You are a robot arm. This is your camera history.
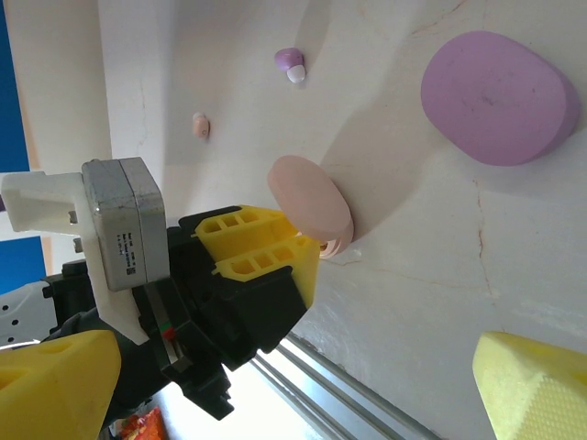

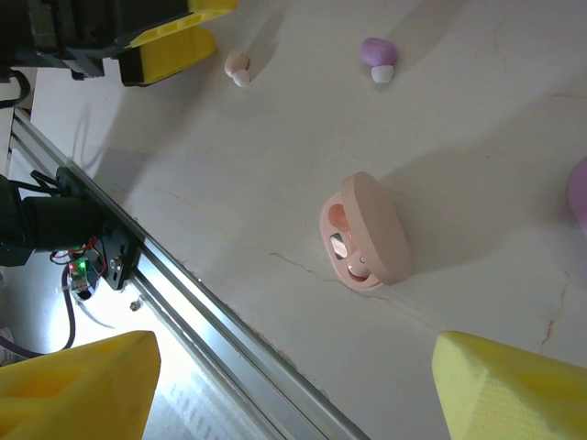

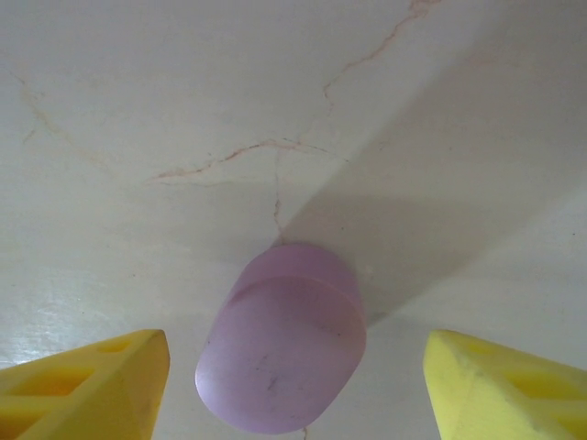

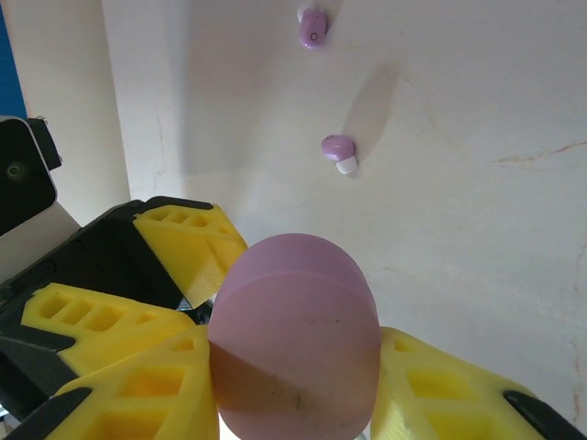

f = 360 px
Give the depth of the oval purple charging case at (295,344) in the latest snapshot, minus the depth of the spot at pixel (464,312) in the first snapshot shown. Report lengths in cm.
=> -10.5 cm.
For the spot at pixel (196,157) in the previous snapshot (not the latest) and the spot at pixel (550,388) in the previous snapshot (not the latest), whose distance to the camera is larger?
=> The spot at pixel (196,157) in the previous snapshot (not the latest).
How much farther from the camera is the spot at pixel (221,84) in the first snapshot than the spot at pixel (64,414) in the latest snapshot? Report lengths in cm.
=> 27.9 cm.
